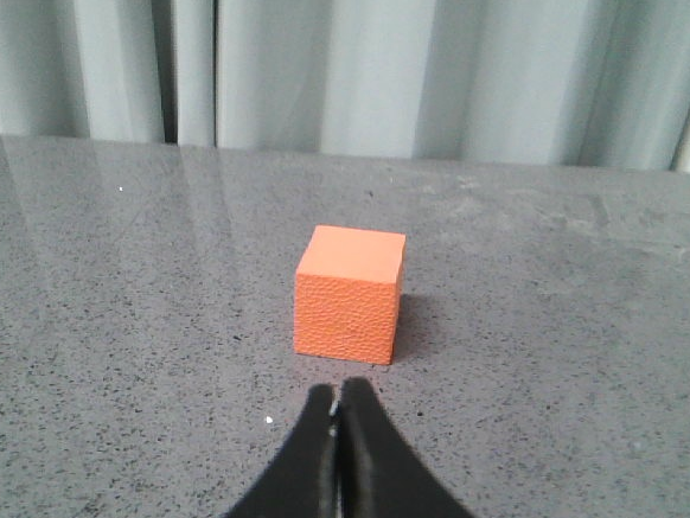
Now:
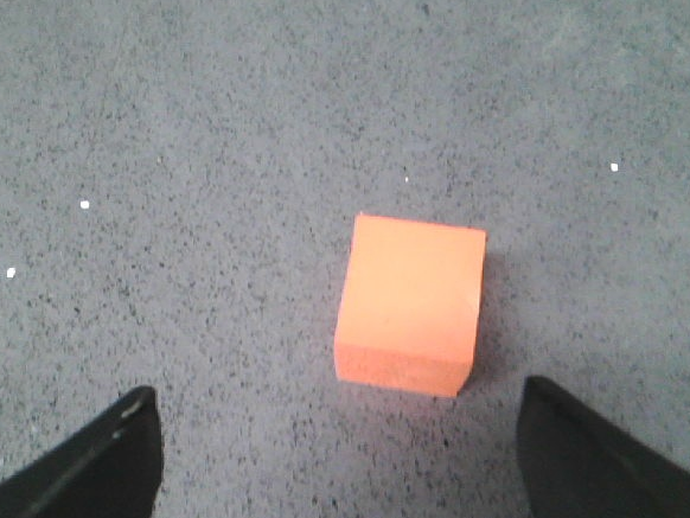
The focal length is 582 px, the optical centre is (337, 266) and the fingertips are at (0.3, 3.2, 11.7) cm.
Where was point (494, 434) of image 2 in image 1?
[420, 386]
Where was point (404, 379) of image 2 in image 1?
[348, 335]
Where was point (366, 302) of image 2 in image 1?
[320, 256]
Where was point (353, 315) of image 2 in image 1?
[311, 261]
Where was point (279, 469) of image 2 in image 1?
[240, 401]
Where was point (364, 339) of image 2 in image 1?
[318, 271]
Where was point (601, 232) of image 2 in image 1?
[497, 290]
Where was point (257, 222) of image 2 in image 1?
[240, 274]
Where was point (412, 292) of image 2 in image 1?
[353, 254]
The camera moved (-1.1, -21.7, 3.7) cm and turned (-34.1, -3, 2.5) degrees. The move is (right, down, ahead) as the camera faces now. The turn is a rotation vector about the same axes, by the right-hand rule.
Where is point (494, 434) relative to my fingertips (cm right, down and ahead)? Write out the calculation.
Match in image 1: (420, 386)
Lens distortion: small
Without the rotation = (420, 386) rotated by (34.1, 3, -2.5) degrees = (456, 20)
Disparity in y = 20 - 434 = -414 px
Pixels from centre = 20 - 266 = -246 px
Depth = (focal length * move down - pixels from centre * move ahead) / disparity = (582 * (-21.7) - (-246) * 3.7) / (-414) = (-12629.4 - (-910.2)) / (-414) = -11719.2 / (-414) = 28.3 cm
Right of the camera = (x - centre x) * depth / focal length = (494 - 337) * 28.3 / 582 = 7.6 cm
Down from the camera = (y - centre y) * depth / focal length = (434 - 266) * 28.3 / 582 = 8.2 cm
Offset = (right, down, depth) - fingertips = (7.6, 8.2, 28.3) - (0.3, 3.2, 11.7) = (7.3, 5.0, 16.6) cm
Would closing now pinch that exact spot? no
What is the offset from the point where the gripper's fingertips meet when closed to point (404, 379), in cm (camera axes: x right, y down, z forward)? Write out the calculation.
Match in image 1: (348, 335)
Lens distortion: small
Without the rotation = (348, 335) rotated by (34.1, 3, -2.5) degrees = (378, -37)
Disparity in y = -37 - 379 = -416 px
Pixels from centre = -37 - 266 = -303 px
Depth = (focal length * move down - pixels from centre * move ahead) / disparity = (582 * (-21.7) - (-303) * 3.7) / (-416) = (-12629.4 - (-1121.1)) / (-416) = -11508.3 / (-416) = 27.7 cm
Right of the camera = (x - centre x) * depth / focal length = (404 - 337) * 27.7 / 582 = 3.2 cm
Down from the camera = (y - centre y) * depth / focal length = (379 - 266) * 27.7 / 582 = 5.4 cm
Offset = (right, down, depth) - fingertips = (3.2, 5.4, 27.7) - (0.3, 3.2, 11.7) = (2.9, 2.2, 16.0) cm
Would closing now pinch that exact spot? no
